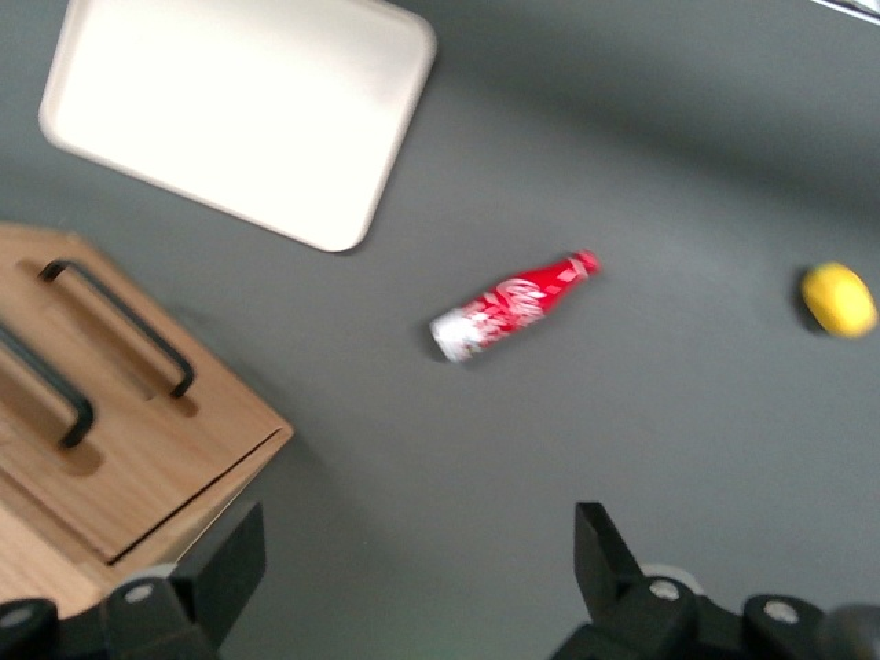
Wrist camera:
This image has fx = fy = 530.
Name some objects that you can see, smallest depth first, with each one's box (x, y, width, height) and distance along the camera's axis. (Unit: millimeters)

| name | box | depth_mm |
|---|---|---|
| wooden box | [0, 224, 293, 392] | 402 |
| red coca-cola bottle | [430, 250, 171, 113] | 567 |
| yellow lemon | [802, 263, 75, 75] | 569 |
| white tray | [40, 0, 394, 252] | 588 |

